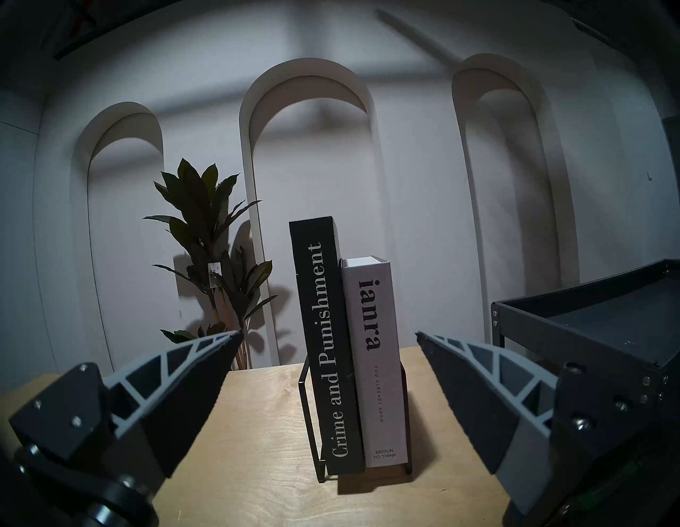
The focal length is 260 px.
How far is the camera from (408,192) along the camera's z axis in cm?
145.8

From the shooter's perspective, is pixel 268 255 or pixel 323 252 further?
pixel 268 255

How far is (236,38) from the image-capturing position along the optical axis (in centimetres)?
139.9

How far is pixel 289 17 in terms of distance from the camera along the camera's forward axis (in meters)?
1.401

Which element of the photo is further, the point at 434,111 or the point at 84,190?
the point at 84,190

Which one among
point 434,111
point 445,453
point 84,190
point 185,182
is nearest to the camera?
point 445,453

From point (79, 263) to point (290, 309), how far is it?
1.511 meters

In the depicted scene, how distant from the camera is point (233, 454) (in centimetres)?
33.7

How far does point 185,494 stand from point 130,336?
1.890m

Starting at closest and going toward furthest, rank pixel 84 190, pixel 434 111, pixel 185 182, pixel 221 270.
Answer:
pixel 185 182, pixel 221 270, pixel 434 111, pixel 84 190

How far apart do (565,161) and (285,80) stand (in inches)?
77.28

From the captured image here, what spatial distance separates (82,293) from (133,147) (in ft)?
3.514

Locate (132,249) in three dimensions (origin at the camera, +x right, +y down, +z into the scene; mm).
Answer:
(-1383, -88, 1619)

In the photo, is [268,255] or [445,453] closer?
[445,453]

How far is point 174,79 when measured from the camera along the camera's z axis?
139.9 centimetres

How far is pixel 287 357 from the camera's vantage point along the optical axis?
168.4cm

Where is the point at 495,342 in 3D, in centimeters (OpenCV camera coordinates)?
(32.3, 16.1, 48.5)

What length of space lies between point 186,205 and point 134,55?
1424mm

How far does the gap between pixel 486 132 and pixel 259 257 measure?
1748 mm

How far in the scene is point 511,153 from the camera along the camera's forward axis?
165.2 cm

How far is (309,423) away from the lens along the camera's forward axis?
0.275 meters

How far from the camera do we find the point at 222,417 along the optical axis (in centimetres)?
43.2

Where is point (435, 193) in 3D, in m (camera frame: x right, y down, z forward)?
(0.590, -0.395, 1.461)
